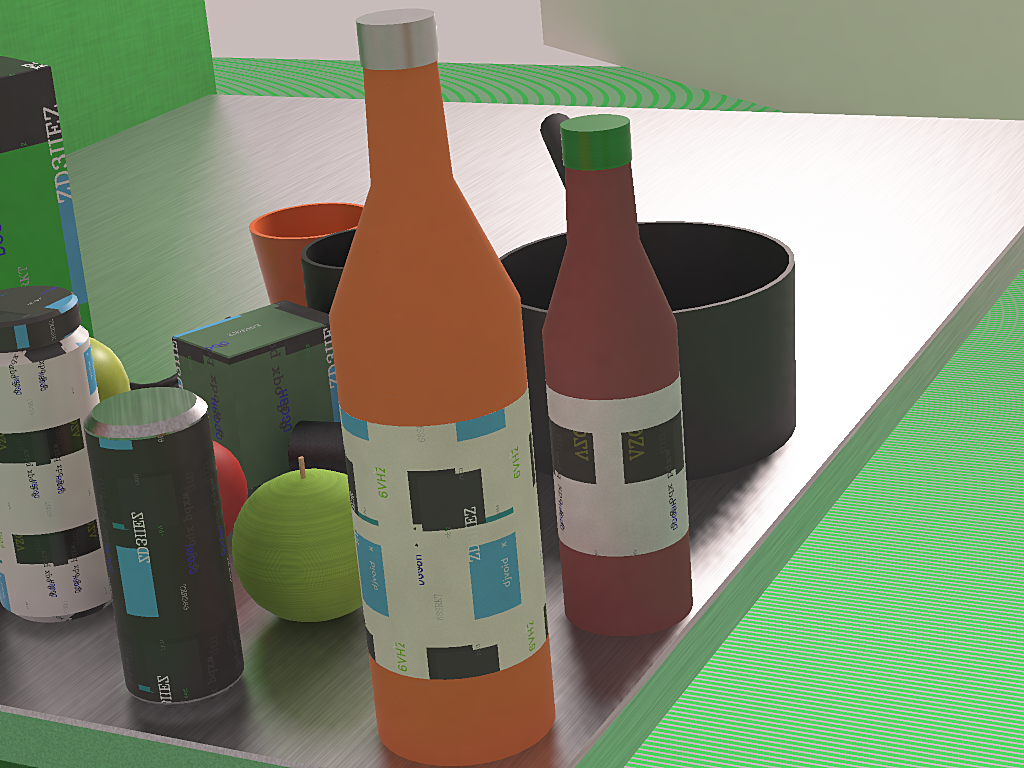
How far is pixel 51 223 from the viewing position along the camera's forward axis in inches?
51.05

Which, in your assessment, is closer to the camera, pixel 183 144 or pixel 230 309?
pixel 230 309

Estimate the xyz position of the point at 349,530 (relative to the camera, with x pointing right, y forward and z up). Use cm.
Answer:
(-7.4, 97.7, -6.7)

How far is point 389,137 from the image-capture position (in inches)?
31.74

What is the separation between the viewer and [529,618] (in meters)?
0.868

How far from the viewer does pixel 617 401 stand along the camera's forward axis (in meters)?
0.929

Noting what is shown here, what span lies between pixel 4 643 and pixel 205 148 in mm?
961

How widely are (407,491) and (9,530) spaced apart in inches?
10.50

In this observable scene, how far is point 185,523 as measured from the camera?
909mm

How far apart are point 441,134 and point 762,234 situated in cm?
42.8

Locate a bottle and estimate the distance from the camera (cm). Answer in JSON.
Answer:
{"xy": [614, 402], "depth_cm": 92.9}

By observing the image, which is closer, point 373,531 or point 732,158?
point 373,531

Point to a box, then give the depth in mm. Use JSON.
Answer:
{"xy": [261, 381], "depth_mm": 1154}

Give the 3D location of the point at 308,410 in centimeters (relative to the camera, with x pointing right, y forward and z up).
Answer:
(-11.2, 118.0, -1.5)

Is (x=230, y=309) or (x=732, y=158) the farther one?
(x=732, y=158)

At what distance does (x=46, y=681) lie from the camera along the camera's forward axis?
97.4 cm

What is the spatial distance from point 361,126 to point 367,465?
1139 mm

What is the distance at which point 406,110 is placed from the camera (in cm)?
80.2

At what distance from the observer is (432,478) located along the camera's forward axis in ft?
2.720
